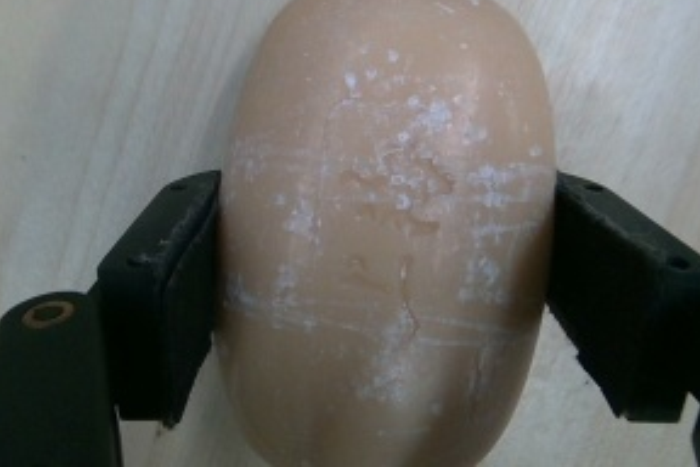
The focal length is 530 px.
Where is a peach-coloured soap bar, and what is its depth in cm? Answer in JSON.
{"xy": [387, 183], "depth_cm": 7.5}
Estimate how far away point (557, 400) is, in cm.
11.4
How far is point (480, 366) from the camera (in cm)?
7.7
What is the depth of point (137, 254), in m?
0.069
